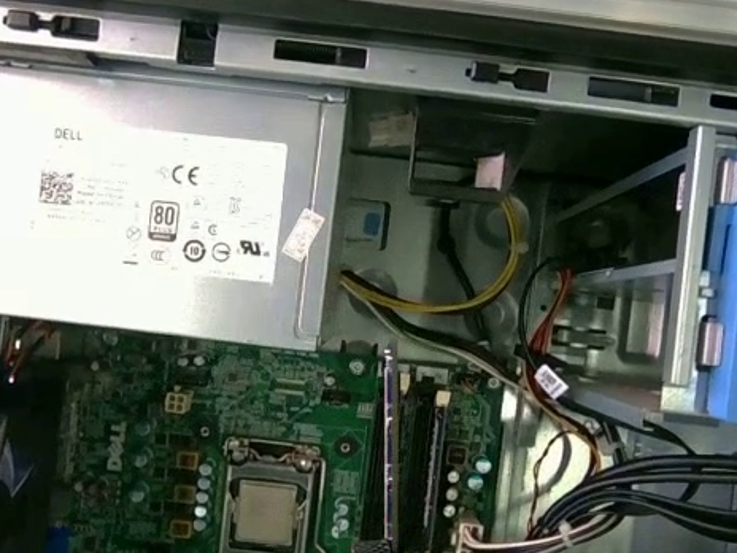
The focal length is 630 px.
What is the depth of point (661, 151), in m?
0.224
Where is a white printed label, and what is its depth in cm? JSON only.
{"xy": [162, 202], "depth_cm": 19.2}
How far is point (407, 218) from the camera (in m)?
0.343
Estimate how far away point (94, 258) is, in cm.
19.3
